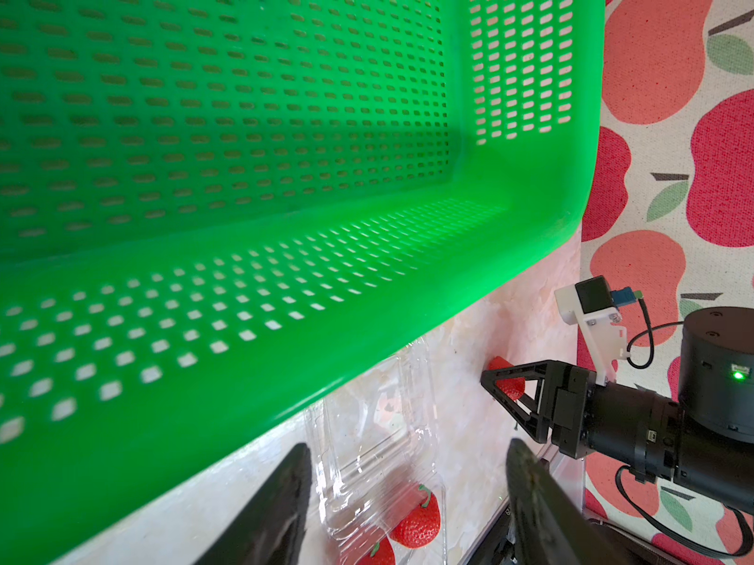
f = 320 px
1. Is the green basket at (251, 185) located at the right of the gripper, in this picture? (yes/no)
No.
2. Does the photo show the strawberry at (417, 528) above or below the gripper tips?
The strawberry at (417, 528) appears below the gripper tips in the photo.
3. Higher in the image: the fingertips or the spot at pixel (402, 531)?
In the image, the fingertips appear higher than the spot at pixel (402, 531).
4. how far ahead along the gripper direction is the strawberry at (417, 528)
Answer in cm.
Approx. 6.7 cm.
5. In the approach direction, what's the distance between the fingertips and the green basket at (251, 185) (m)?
Roughly 0.095 m ahead of the tips.
